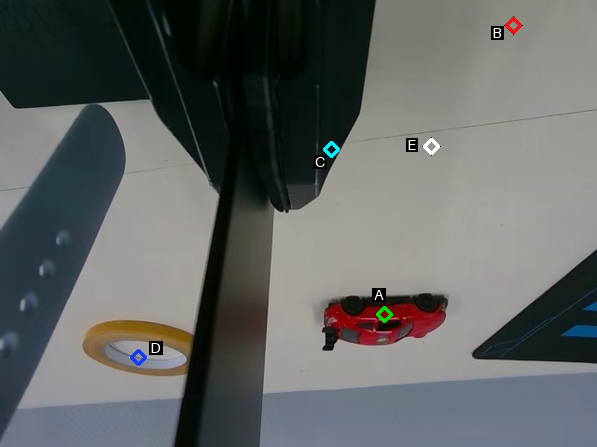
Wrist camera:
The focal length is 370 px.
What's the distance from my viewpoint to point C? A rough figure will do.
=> 7 cm
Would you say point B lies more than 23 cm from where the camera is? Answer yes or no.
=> No
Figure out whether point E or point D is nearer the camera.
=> Point E
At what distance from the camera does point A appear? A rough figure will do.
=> 30 cm
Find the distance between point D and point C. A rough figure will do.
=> 40 cm
